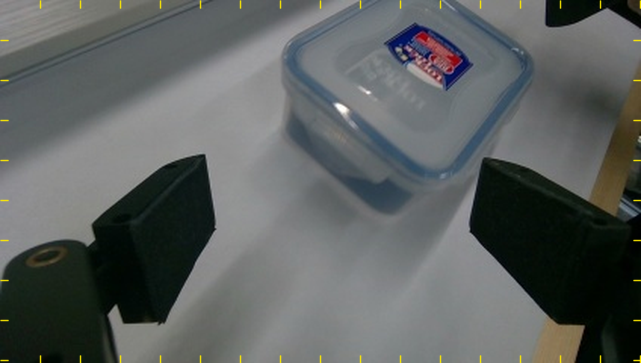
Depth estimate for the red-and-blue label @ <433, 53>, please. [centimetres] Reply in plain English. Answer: Around 15.5cm.
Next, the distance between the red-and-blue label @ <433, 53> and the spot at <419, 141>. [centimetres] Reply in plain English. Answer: About 5.4cm, straight-line.
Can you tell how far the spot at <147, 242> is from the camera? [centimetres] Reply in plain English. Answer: The spot at <147, 242> sits about 6.8cm away.
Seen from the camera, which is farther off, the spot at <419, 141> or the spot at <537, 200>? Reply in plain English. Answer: The spot at <419, 141> lies farther out.
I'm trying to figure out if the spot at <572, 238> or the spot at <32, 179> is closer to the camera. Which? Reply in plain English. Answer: The spot at <572, 238>, I think.
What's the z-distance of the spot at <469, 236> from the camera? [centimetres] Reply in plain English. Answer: 17.4cm, roughly.
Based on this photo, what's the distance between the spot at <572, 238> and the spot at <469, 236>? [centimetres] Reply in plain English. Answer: roughly 10.8cm
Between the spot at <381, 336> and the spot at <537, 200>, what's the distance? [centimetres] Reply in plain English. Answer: Roughly 8.9cm in a straight line.
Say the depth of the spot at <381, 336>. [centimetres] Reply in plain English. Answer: Estimated at 13.8cm.
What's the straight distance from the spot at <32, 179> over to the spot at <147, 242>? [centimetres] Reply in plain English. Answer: That's roughly 11.0cm.
